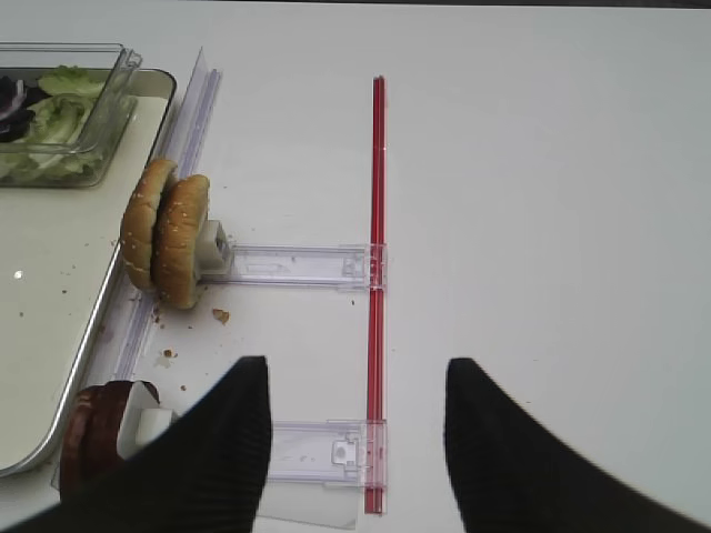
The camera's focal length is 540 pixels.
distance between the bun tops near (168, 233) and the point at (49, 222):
160 millimetres.
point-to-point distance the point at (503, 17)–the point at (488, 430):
614 millimetres.
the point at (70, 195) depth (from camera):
445 millimetres.
